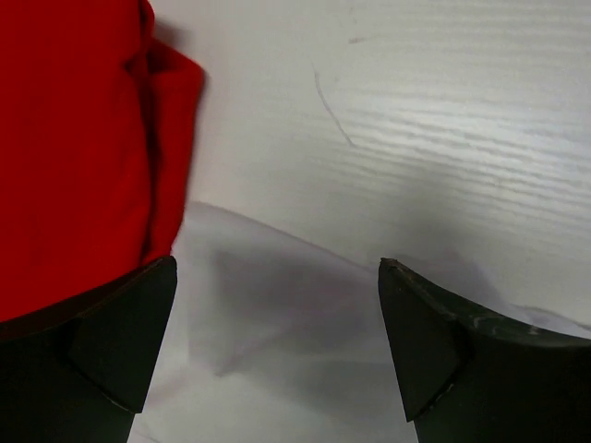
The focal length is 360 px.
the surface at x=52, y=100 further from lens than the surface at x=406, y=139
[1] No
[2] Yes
[2] Yes
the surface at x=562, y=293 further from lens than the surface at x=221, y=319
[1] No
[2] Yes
[1] No
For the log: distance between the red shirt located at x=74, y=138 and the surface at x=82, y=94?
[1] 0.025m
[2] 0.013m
[1] 0.025m
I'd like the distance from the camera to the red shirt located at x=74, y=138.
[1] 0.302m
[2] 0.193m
[2] 0.193m
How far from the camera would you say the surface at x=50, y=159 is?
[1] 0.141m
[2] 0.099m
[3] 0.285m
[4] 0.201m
[4] 0.201m
